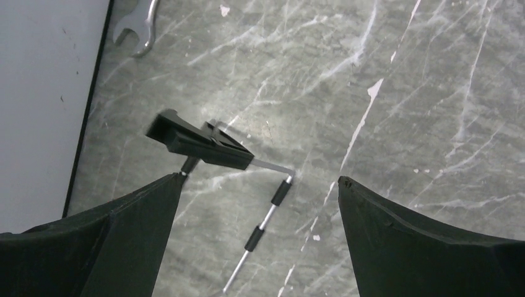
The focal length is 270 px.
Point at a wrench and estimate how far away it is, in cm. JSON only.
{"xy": [137, 21], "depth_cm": 29.1}
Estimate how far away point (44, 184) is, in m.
0.28
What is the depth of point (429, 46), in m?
0.27
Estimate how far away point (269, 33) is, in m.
0.28
